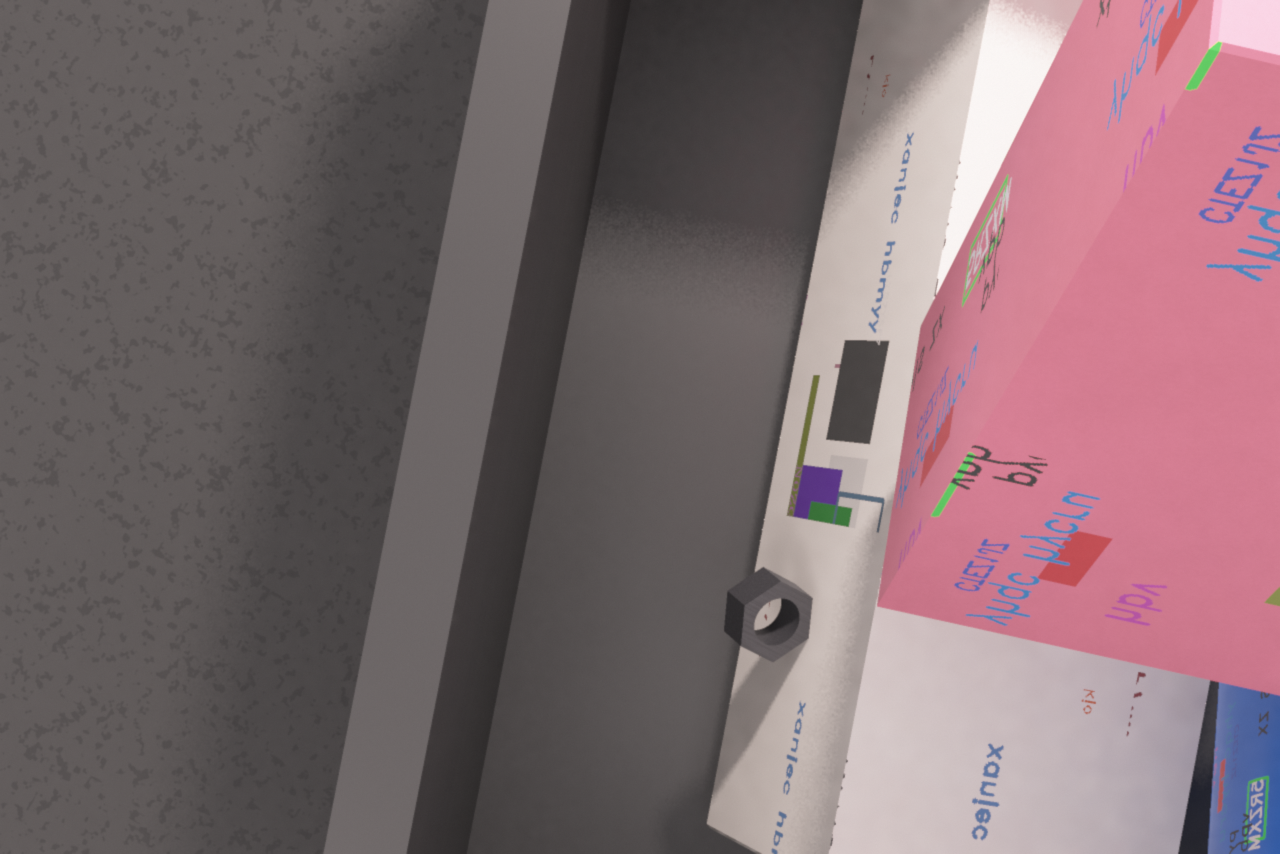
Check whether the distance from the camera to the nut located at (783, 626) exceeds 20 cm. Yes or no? Yes
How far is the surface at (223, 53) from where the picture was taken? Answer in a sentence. The depth is 62.3 cm.
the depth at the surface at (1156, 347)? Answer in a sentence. The camera is 36.2 cm from the surface at (1156, 347).
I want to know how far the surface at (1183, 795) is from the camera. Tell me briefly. About 54.5 cm.
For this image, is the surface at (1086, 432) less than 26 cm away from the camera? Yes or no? No
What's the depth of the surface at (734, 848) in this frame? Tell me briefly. Estimated at 61.2 cm.
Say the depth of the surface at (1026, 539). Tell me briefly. Depth: 42.7 cm.
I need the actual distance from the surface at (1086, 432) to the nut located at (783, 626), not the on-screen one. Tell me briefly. ~17.2 cm
